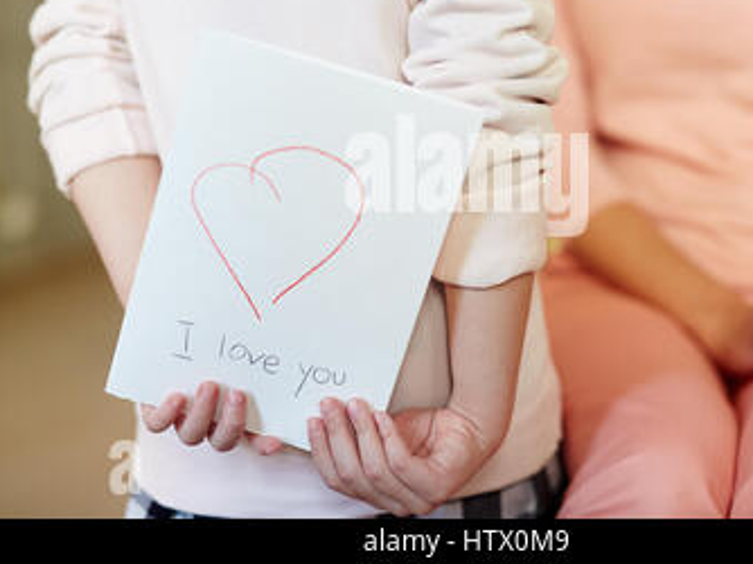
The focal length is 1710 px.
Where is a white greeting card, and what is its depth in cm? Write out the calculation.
Location: (291, 233)
Edge pixels: (188, 391), (368, 75)
Size in the image = √((368 − 188)² + (391 − 75)²) = 364 px
True size ≈ 18.5 cm
Depth = focal length × true size ÷ size in the image = 1710 × 18.5 ÷ 364 = 86.9 cm
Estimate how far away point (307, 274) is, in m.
0.873
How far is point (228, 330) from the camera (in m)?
0.878
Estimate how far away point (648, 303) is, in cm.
117.6
